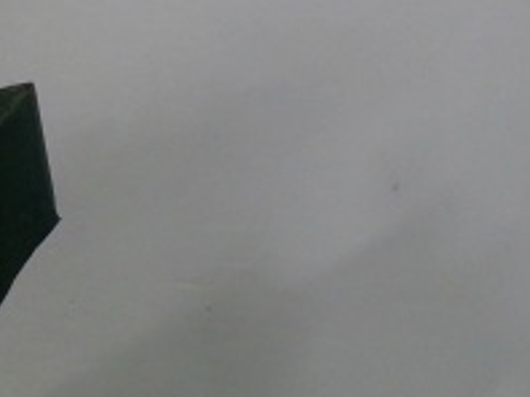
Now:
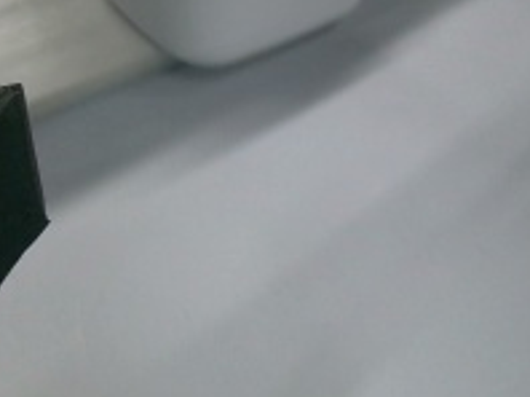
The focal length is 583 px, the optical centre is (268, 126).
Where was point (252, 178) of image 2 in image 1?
out of view
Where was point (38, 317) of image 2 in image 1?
out of view
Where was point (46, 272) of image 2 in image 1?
out of view
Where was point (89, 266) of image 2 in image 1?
out of view
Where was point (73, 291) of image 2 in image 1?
out of view
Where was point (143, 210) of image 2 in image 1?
out of view
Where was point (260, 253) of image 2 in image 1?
out of view
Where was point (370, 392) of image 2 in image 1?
[475, 26]
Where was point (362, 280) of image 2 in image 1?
out of view
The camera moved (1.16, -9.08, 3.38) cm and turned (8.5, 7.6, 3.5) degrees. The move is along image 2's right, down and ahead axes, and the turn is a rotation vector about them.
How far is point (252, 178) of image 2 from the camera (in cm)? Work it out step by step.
Match in image 1: out of view, so can't triangulate
Estimated depth: about 23.9 cm
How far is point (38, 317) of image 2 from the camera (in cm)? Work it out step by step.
Match in image 1: out of view, so can't triangulate
Estimated depth: about 18.7 cm
